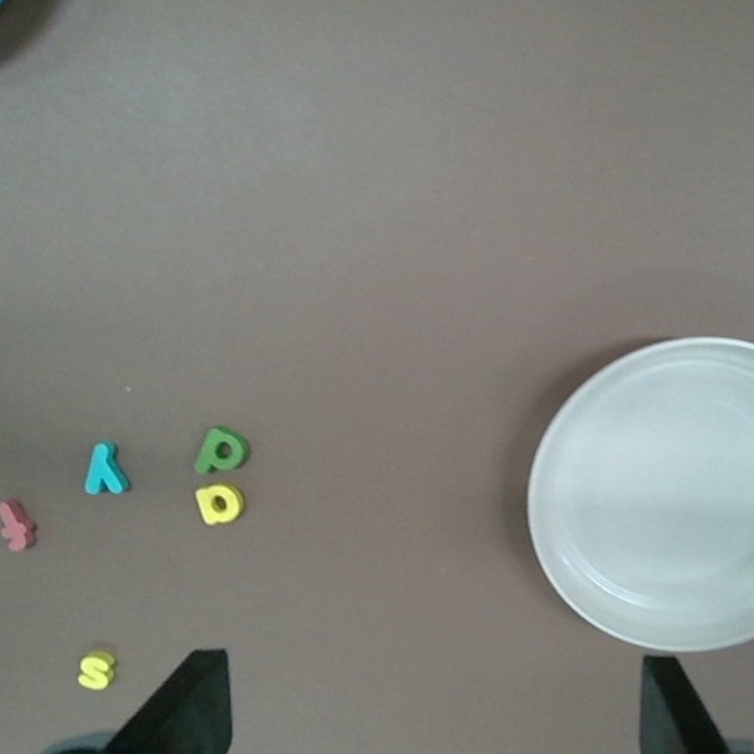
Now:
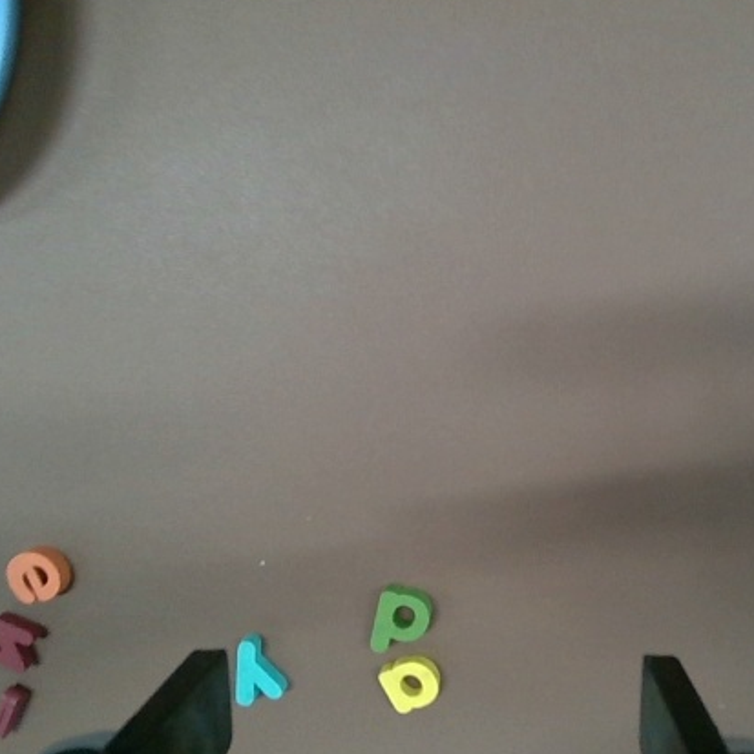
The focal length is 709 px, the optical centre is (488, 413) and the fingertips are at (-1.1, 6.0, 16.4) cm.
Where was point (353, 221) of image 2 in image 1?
[245, 155]
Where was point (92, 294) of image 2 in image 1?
[41, 159]
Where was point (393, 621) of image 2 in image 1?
[215, 453]
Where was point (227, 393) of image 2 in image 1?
[127, 257]
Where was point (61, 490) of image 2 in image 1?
out of view
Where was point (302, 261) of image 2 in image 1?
[202, 174]
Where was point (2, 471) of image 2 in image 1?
out of view
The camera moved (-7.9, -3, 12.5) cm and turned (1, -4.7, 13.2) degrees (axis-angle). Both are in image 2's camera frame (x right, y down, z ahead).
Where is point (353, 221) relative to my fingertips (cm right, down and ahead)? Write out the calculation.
Match in image 1: (245, 155)
Lens distortion: small
Without the rotation = (245, 155) rotated by (-1, 4.7, -13.2) degrees = (260, 229)
Disparity in x = 260 − 353 = -93 px
Pixels from centre = 260 − 488 = -228 px
Depth = (focal length × move right − pixels from centre × move ahead) ÷ disparity = (709 × (-7.9) − (-228) × 12.5) ÷ (-93) = (-5601.1 − (-2850)) ÷ (-93) = -2751.1 ÷ (-93) = 29.6 cm
Right of the camera = (x − centre x) × depth ÷ focal length = (353 − 488) × 29.6 ÷ 709 = -5.6 cm
Down from the camera = (y − centre y) × depth ÷ focal length = (221 − 413) × 29.6 ÷ 709 = -8.0 cm
Offset = (right, down, depth) − fingertips = (-5.6, -8.0, 29.6) − (-1.1, 6.0, 16.4) = (-4.5, -14.0, 13.2) cm
Is that point where the fingertips would close? no
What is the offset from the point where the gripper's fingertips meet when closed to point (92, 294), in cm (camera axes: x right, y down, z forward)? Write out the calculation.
Match in image 1: (41, 159)
Lens distortion: small, but the parallax is too slight for a reliable depth
Depth ≈ 30.3 cm
Right of the camera ≈ -17.1 cm
Down from the camera ≈ -5.1 cm
Offset = (right, down, depth) − fingertips = (-17.1, -5.1, 30.3) − (-1.1, 6.0, 16.4) = (-16.0, -11.1, 13.9) cm
Is that point where the fingertips would close? no
